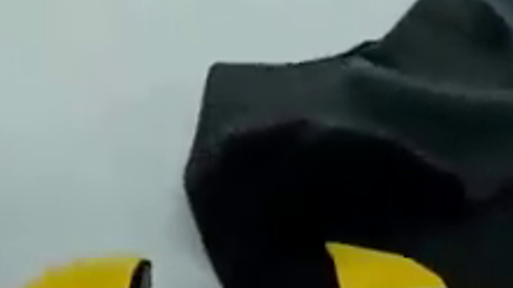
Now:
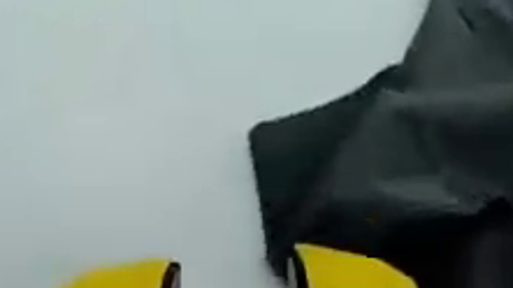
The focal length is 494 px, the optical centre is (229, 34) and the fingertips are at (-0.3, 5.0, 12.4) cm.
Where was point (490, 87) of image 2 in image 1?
[481, 86]
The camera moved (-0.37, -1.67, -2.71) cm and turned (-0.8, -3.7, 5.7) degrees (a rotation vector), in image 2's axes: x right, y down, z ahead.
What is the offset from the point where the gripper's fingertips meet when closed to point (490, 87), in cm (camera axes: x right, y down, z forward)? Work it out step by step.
Same point in image 1: (481, 86)
Lens distortion: too large to triangulate
Depth by eye ≈ 21.6 cm
Right of the camera ≈ 12.8 cm
Down from the camera ≈ 2.6 cm
Offset = (right, down, depth) - fingertips = (12.8, 2.6, 21.6) - (-0.3, 5.0, 12.4) = (13.1, -2.4, 9.2) cm
Between the fingers? no
